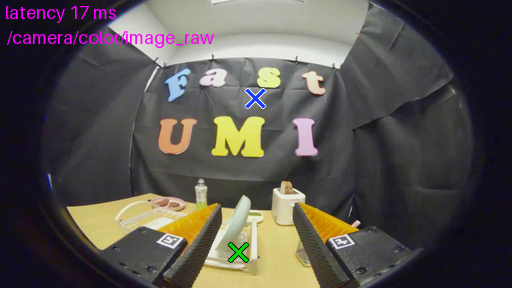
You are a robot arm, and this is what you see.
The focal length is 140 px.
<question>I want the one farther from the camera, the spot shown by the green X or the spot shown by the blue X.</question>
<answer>the spot shown by the blue X</answer>
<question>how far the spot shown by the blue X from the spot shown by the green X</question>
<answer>roughly 971 millimetres</answer>
